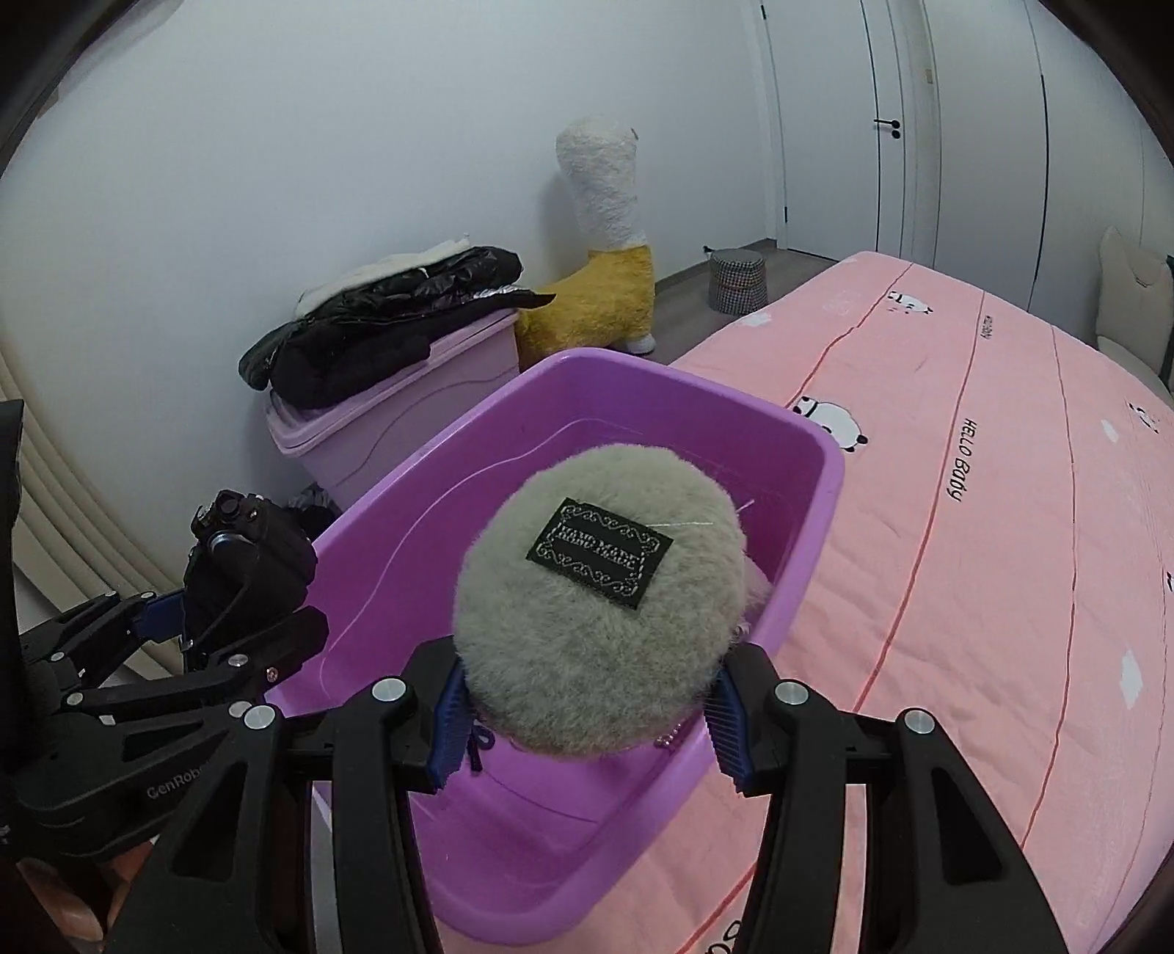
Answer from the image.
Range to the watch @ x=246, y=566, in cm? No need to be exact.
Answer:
Approximately 12cm.
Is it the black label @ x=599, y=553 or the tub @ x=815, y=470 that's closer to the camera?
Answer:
That would be the black label.
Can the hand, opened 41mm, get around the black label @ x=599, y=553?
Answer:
Yes
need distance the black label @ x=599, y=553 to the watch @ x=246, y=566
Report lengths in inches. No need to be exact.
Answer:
roughly 5in
